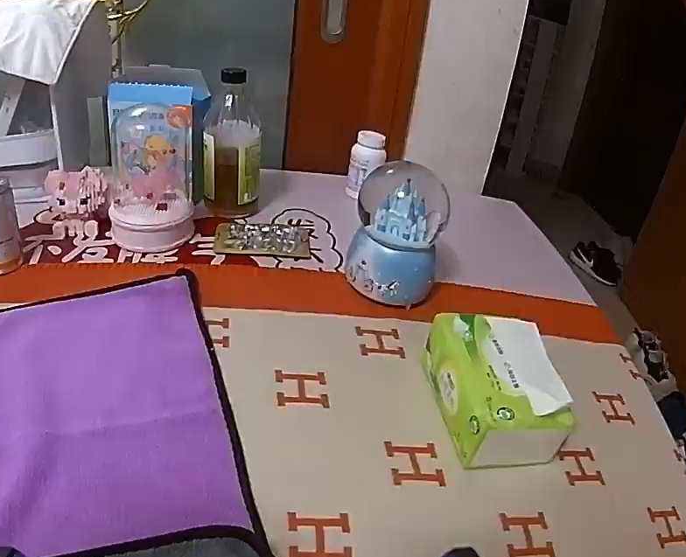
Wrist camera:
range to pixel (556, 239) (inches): 107.2
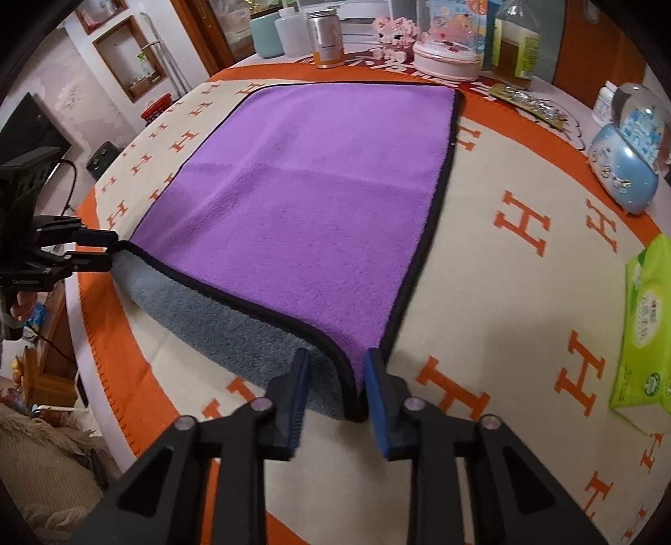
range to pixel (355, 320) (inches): 5.8
